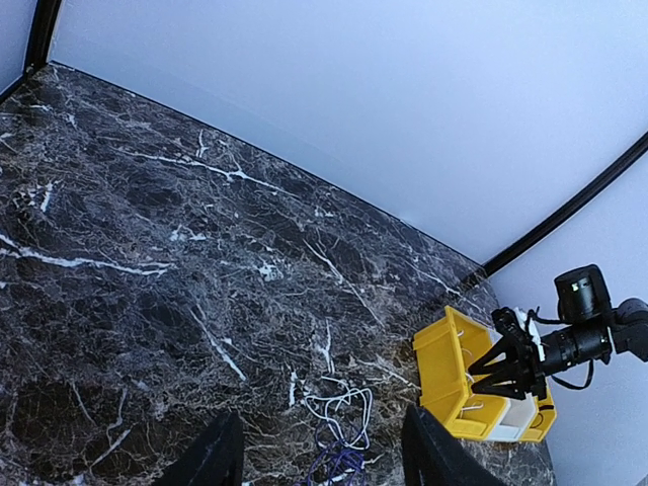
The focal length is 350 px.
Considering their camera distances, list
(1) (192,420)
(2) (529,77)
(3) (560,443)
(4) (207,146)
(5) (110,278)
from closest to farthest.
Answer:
1. (1) (192,420)
2. (5) (110,278)
3. (4) (207,146)
4. (2) (529,77)
5. (3) (560,443)

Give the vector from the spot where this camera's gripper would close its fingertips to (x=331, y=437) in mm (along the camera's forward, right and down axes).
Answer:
(230, 14, 146)

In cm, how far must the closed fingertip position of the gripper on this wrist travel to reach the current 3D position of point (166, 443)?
21.0

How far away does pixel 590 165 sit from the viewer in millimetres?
697

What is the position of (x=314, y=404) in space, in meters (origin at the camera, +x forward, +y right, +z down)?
(0.337, -0.001, 0.167)

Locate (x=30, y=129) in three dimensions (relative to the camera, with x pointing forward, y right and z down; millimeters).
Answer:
(299, -337, -136)

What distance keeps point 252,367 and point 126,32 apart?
49.6cm

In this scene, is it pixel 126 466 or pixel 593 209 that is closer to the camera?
pixel 126 466

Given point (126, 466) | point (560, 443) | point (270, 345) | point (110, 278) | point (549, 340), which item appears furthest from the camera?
point (560, 443)

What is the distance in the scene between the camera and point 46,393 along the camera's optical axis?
0.623 ft

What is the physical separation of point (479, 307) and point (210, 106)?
70.1 centimetres

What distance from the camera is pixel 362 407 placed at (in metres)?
0.371

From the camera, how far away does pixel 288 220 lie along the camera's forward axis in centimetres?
49.5

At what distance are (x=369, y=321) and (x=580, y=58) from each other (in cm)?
65.5

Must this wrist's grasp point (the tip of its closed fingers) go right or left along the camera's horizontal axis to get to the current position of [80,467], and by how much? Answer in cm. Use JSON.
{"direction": "left", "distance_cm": 17.3}

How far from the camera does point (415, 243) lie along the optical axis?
0.711 metres

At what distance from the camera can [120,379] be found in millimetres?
237

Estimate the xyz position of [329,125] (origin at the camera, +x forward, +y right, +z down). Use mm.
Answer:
(579, 24, -207)

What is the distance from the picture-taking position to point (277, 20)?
431 mm

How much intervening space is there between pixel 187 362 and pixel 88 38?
0.496m

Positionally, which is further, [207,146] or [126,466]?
[207,146]

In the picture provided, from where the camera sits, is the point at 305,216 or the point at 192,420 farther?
the point at 305,216

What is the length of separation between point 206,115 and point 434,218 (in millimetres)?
551

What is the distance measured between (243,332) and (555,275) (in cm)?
86.1

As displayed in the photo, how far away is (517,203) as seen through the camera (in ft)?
2.556

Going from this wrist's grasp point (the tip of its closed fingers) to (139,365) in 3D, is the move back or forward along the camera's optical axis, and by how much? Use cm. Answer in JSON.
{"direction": "forward", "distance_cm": 16.2}

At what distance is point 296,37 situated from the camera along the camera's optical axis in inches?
17.92
